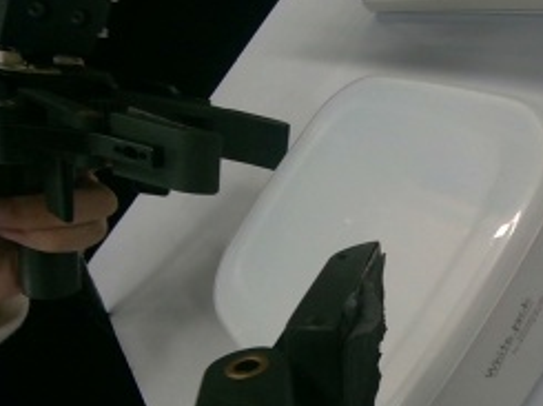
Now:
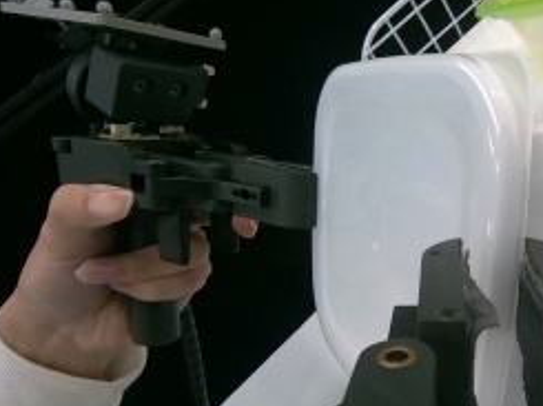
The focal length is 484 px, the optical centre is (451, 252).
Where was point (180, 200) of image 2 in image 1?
moved
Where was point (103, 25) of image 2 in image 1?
moved
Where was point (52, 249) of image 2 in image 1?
out of view
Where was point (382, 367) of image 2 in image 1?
on the gripper
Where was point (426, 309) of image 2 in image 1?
on the gripper
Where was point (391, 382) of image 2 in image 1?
on the gripper
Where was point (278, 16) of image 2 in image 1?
out of view
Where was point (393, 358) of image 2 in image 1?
on the gripper
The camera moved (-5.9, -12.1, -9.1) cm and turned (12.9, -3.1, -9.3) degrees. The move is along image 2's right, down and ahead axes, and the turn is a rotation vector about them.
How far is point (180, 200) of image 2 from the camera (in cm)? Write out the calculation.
In image 1: it moved, so can't triangulate
Estimated depth ≈ 20.2 cm
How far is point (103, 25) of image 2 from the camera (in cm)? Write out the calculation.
In image 1: it moved, so can't triangulate
Estimated depth ≈ 20.7 cm
